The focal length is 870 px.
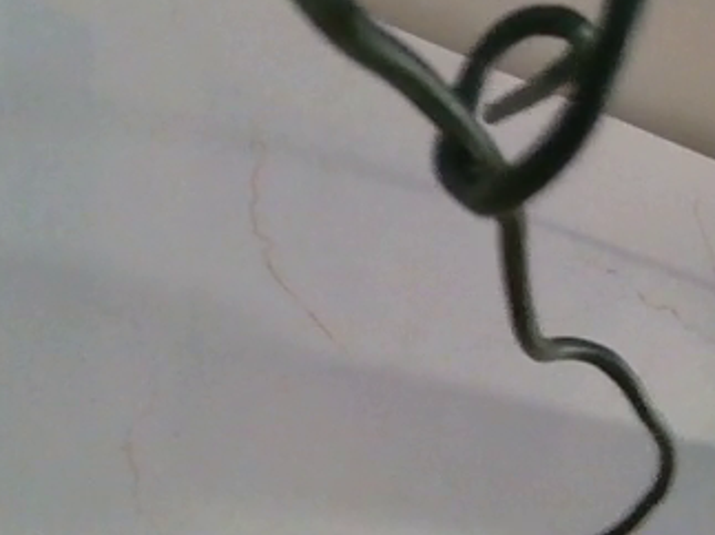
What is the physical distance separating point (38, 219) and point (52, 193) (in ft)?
0.066

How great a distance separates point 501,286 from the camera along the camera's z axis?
45.2 cm

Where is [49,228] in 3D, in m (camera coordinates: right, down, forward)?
(-0.140, -0.018, 0.421)

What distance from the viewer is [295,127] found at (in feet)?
1.722

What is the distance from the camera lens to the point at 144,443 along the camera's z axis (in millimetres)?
343

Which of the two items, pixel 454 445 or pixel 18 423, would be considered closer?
pixel 18 423

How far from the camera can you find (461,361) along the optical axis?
0.406 m

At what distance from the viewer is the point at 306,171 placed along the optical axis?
0.494 metres

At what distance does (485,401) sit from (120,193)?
20.8 centimetres

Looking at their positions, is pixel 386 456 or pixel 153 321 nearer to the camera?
pixel 386 456

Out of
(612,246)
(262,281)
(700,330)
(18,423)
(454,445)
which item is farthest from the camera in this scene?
(612,246)

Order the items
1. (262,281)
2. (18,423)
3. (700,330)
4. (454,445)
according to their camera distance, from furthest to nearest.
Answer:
(700,330)
(262,281)
(454,445)
(18,423)

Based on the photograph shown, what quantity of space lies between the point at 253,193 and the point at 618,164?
251 millimetres

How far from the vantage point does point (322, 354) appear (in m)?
0.393

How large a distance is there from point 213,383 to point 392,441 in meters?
0.078

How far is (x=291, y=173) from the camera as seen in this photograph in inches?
19.28

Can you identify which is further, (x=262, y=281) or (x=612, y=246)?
(x=612, y=246)

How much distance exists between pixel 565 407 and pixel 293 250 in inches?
6.07

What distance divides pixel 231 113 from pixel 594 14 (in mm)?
273

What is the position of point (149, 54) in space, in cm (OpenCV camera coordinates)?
(-12.6, -13.1, 55.3)

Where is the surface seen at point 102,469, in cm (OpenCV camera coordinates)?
(-9.2, 7.4, 33.1)

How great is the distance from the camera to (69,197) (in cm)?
44.0

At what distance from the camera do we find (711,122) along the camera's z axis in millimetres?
616
